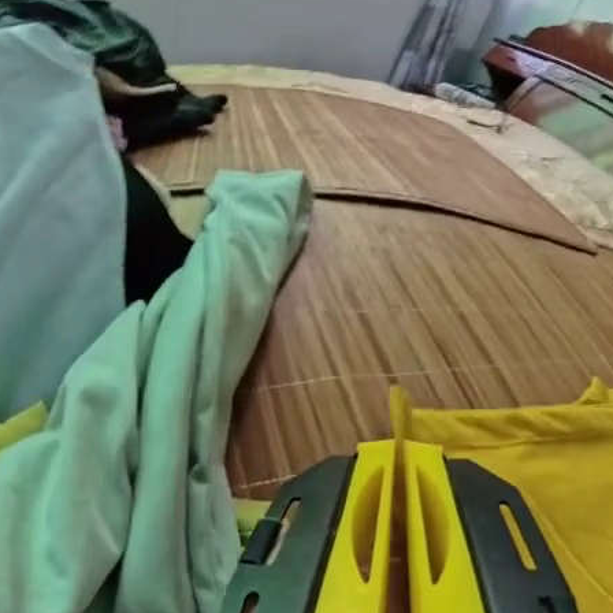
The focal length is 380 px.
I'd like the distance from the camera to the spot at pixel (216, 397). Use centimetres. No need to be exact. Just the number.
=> 19
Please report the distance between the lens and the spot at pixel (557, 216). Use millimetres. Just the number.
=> 700
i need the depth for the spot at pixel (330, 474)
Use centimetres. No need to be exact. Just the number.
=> 10
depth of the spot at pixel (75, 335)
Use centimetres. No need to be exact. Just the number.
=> 21
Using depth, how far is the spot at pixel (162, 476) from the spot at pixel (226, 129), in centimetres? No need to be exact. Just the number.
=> 65
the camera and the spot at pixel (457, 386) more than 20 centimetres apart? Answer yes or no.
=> yes
